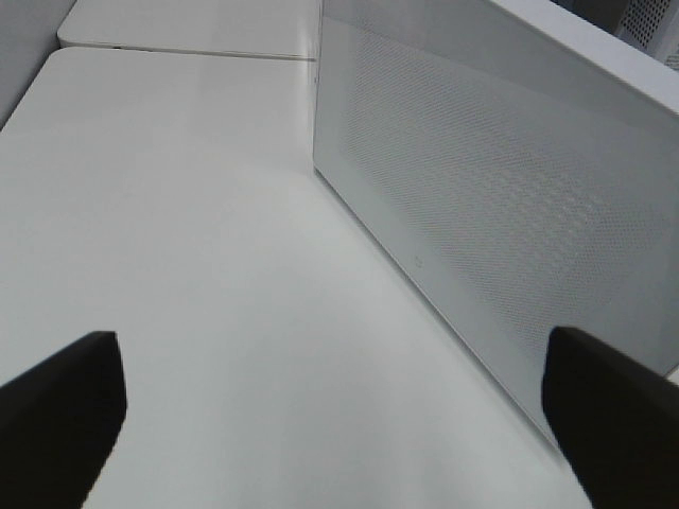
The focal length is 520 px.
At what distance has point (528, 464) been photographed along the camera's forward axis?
1.146 ft

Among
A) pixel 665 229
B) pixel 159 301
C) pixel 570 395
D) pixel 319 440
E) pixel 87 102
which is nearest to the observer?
pixel 570 395

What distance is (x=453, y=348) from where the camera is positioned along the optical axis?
1.326 ft

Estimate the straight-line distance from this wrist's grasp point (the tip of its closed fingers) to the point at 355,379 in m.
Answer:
0.271

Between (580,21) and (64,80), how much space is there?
0.554 m

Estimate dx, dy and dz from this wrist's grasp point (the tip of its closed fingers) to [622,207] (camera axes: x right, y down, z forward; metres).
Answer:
(0.135, -0.043, 0.130)

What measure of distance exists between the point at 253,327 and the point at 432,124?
202 millimetres

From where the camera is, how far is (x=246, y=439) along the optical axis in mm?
348

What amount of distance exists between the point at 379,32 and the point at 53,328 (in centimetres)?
31.9

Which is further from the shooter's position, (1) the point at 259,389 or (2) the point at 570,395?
(1) the point at 259,389

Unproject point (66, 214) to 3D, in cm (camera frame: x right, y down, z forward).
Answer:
(-24.1, -1.5, 46.8)

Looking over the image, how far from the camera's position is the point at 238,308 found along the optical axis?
16.35 inches

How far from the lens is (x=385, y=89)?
14.89 inches

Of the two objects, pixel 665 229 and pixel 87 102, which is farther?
pixel 87 102

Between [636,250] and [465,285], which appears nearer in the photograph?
[636,250]

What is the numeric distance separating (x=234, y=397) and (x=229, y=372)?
0.063 feet

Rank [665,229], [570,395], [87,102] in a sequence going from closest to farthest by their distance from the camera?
1. [570,395]
2. [665,229]
3. [87,102]

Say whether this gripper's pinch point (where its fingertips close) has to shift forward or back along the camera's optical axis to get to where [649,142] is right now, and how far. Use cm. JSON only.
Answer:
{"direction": "forward", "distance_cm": 10.8}

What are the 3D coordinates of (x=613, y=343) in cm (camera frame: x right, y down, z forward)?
(14.8, 6.0, 28.3)

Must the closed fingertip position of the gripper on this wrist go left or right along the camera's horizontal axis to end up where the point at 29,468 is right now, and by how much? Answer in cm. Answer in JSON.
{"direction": "left", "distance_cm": 5.0}

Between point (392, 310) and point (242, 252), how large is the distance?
0.138 m

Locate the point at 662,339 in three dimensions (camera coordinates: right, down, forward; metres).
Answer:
(0.158, 0.053, 0.258)

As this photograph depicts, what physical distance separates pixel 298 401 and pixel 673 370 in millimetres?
226

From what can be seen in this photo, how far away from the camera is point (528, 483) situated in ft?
1.122

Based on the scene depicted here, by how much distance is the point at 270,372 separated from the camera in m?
0.380

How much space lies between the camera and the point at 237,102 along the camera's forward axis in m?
0.599

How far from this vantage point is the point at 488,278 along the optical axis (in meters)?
0.354
